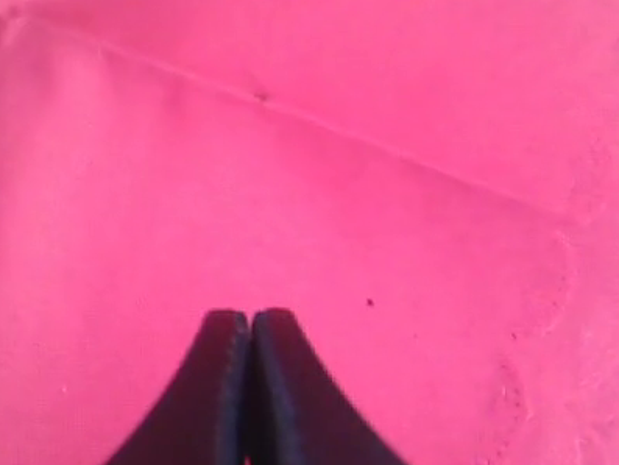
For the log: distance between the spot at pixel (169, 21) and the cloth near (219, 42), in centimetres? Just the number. 1.5
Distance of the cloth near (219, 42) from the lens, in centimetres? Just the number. 20.9
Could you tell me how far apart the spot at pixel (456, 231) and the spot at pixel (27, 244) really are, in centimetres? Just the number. 11.6
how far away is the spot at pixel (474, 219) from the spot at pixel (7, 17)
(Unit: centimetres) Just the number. 14.1
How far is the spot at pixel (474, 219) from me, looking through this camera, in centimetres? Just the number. 21.6
